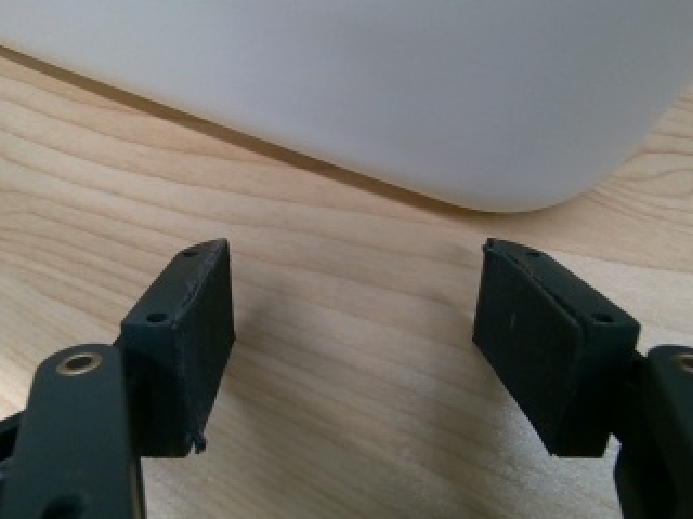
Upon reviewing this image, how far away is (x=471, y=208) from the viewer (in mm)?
117

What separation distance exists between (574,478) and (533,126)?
68 mm

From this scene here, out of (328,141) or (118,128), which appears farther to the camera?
(118,128)

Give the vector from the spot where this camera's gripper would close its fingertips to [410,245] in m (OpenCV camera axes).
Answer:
(0.014, -0.010, 0.007)

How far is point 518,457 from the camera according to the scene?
0.314 ft

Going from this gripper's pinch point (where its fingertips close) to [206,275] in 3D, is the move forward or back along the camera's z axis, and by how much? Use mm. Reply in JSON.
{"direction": "back", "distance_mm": 35}

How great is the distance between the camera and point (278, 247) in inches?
4.70

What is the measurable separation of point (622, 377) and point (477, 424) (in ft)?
0.121

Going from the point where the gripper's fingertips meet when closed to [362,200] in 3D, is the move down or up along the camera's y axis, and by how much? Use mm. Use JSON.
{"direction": "up", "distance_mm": 22}

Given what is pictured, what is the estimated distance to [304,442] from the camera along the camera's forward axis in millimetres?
96

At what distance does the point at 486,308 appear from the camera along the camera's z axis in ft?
0.303

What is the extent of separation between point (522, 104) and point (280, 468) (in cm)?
8.3

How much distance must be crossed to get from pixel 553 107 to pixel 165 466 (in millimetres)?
101

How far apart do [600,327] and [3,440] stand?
0.080 m

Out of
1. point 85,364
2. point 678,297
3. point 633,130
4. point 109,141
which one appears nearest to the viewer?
point 85,364

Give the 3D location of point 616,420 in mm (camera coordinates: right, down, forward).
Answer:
(39, 23, 70)

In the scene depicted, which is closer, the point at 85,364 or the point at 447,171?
the point at 85,364

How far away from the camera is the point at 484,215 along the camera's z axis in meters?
0.125

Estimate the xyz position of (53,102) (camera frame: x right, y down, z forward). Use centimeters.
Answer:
(-9.5, -5.1, 14.6)

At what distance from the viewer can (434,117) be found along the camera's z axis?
93 millimetres

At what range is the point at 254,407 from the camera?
9.9cm

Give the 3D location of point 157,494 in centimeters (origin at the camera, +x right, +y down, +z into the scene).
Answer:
(-3.8, 4.7, 9.1)

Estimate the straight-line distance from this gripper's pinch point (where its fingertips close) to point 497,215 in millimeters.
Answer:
43

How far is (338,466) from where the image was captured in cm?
9.4

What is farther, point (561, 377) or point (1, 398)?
point (1, 398)

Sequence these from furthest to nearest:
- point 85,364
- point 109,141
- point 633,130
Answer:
point 109,141, point 633,130, point 85,364

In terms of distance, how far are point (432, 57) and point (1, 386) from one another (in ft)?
0.373
